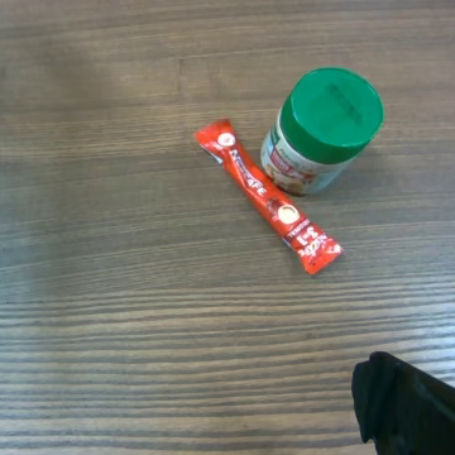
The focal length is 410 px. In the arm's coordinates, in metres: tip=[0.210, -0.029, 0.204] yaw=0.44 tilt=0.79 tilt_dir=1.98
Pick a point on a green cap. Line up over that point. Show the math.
Green cap: pixel (333, 113)
Going straight down, the gripper lands at: (156, 371)
Gap right in the image ≈ 0.118 m
Gap up in the image ≈ 0.169 m
Image right, in the arm's axes = (cos(yaw), sin(yaw)) = (cos(0.44), sin(0.44)) = (0.905, 0.426)
Image up, in the arm's axes = (-sin(yaw), cos(yaw)) = (-0.426, 0.905)
Move = gap right * image right + gap up * image up = 0.118 * (0.905, 0.426) + 0.169 * (-0.426, 0.905) = (0.035, 0.203) m
Target = tip + move = (0.210, -0.029) + (0.035, 0.203) = (0.245, 0.174) m
Distance to move = sqrt(0.035^2 + 0.203^2) = 0.206 m
Lined up to begin with (within 0.02 m)? 0.206 >= 0.02, so no
